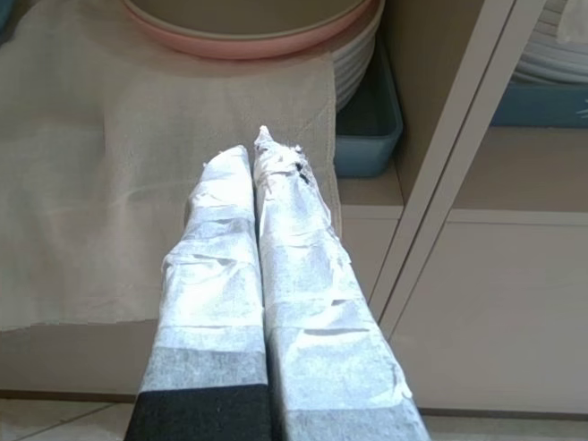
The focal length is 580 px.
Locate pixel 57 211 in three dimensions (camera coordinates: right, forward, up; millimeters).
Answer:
(-169, 393, 6)

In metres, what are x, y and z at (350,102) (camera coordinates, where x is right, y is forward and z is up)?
(0.042, 0.459, 0.093)

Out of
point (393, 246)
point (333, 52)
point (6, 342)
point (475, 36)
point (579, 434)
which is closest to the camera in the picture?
point (475, 36)

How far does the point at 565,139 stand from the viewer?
487 mm

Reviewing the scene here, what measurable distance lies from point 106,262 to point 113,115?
11.2 centimetres

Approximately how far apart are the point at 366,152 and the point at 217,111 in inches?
4.32

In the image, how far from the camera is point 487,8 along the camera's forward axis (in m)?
0.308

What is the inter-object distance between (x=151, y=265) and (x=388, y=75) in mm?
229

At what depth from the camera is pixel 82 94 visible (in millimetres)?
383

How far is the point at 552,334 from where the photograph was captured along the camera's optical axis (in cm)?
59.7

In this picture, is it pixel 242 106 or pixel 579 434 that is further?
pixel 579 434

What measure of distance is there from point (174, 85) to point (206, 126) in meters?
0.034

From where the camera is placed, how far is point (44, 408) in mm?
702

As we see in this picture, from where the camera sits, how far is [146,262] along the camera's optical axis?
421mm

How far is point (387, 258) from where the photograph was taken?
0.480 m

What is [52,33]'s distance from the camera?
15.85 inches

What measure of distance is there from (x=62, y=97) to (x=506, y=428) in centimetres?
69.7

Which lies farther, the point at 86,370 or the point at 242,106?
the point at 86,370

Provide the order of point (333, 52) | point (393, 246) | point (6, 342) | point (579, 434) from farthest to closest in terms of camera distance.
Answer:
point (579, 434)
point (6, 342)
point (393, 246)
point (333, 52)

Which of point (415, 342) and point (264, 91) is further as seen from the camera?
point (415, 342)

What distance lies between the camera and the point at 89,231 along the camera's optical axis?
0.401 m

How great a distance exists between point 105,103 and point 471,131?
23.7cm

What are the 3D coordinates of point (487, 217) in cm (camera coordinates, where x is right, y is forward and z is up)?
(13.8, 44.6, 0.3)
